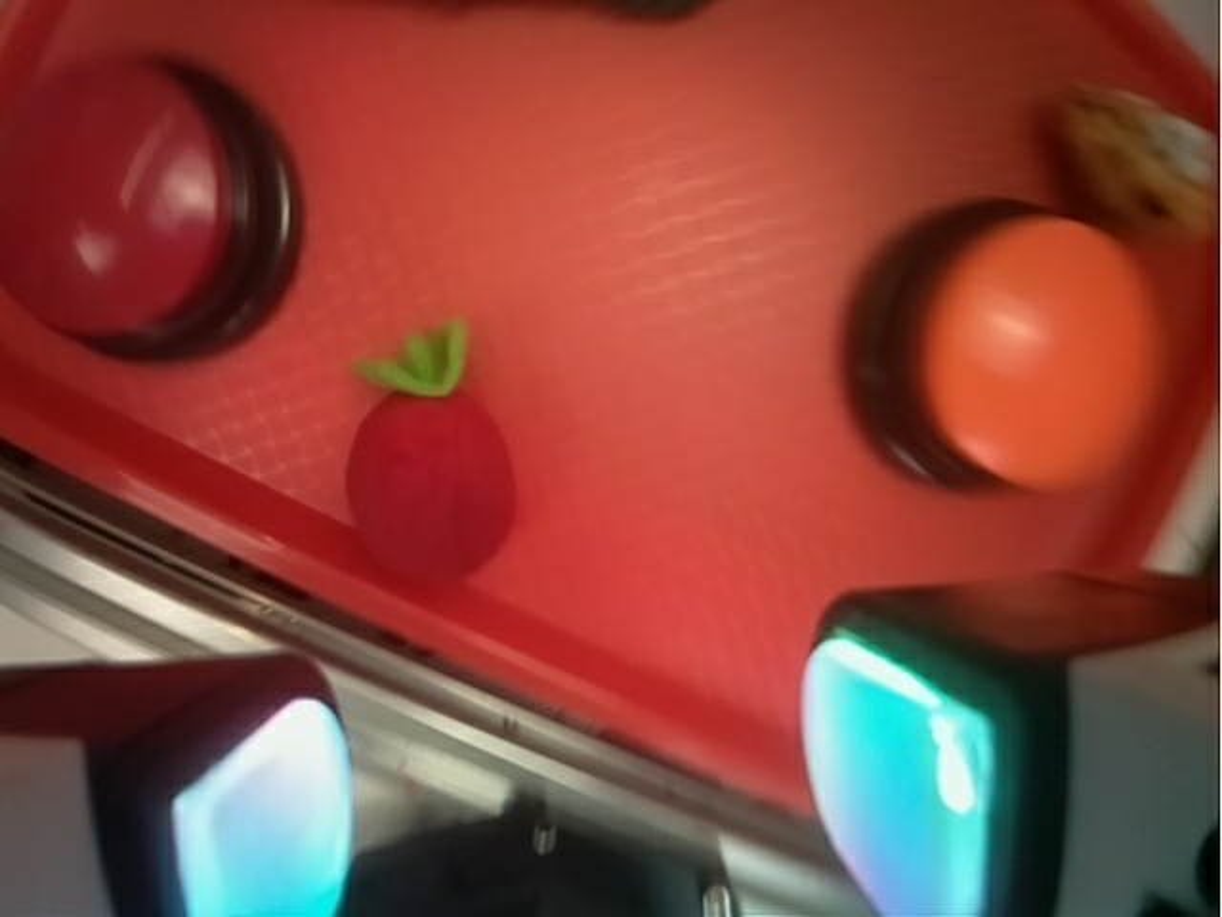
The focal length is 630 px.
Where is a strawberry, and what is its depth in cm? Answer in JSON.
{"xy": [430, 472], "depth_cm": 15.0}
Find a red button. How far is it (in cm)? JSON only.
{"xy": [111, 161], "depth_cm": 13.9}
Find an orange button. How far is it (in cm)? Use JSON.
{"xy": [1041, 335], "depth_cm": 15.5}
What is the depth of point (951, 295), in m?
0.154
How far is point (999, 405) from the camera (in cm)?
15.9
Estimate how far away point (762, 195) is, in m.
0.179
